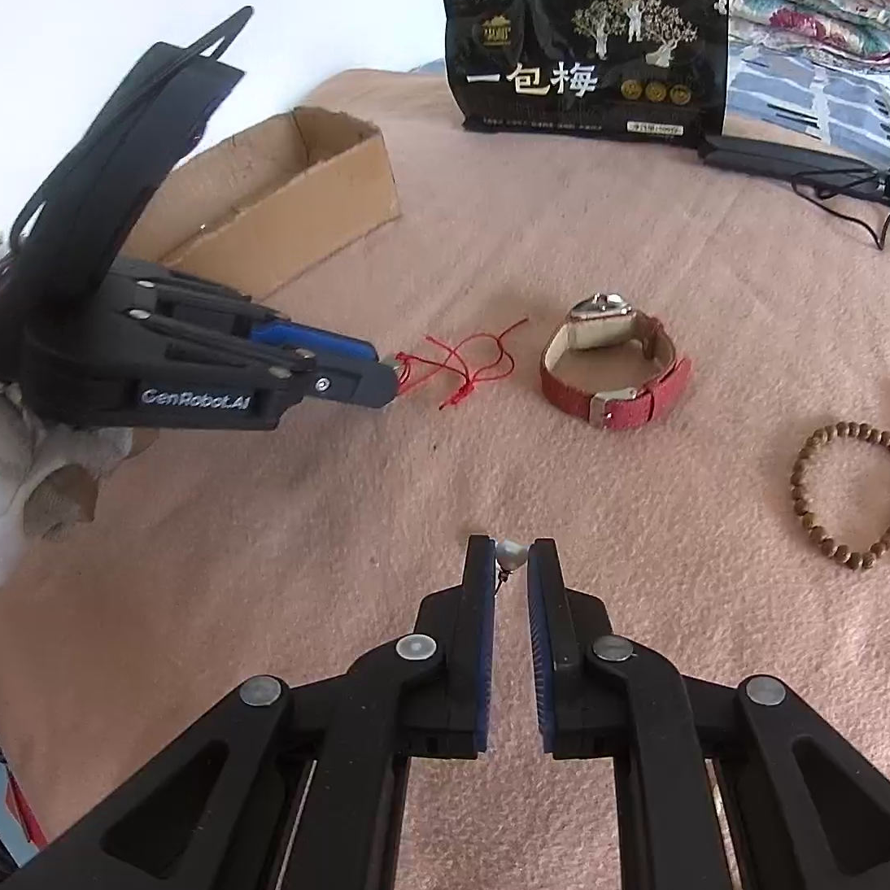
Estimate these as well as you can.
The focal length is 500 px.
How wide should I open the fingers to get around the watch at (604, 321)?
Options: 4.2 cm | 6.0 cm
6.0 cm

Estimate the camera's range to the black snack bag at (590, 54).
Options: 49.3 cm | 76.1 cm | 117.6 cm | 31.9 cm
31.9 cm

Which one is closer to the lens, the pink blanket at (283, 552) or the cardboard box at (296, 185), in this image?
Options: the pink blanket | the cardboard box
the pink blanket

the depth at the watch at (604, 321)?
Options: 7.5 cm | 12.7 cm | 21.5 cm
21.5 cm

